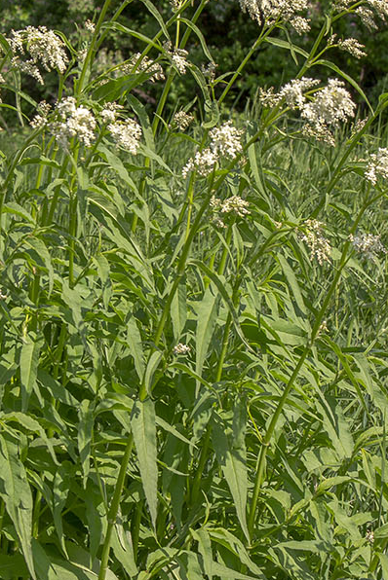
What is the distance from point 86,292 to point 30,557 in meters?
0.45

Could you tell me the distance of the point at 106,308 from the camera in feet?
5.74

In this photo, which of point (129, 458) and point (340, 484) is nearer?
point (129, 458)

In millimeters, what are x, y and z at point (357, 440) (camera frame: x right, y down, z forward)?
(300, 278, 1885)

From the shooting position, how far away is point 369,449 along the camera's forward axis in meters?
2.22

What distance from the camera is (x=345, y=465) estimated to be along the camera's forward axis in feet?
6.24

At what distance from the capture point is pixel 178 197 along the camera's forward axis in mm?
2421

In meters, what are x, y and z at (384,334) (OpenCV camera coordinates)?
(0.60, 0.14, 3.22)

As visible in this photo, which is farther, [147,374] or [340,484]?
[340,484]

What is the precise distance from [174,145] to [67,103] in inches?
86.9

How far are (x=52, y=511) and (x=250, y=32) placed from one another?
8.71 metres

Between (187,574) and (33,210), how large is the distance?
0.77 metres

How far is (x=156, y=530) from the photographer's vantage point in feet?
5.82

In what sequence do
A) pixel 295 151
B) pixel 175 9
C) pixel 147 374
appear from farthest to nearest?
pixel 295 151 → pixel 175 9 → pixel 147 374

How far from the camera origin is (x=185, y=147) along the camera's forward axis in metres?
5.14

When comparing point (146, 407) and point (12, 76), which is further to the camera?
point (12, 76)

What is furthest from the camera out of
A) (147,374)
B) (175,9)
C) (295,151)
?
(295,151)

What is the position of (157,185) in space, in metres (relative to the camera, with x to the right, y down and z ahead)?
(-0.08, -0.22, 2.05)

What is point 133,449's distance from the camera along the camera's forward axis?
1.67 meters

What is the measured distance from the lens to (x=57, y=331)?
1.95 m

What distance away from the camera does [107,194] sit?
5.80ft

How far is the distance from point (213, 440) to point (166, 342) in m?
0.22

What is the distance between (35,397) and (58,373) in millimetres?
128
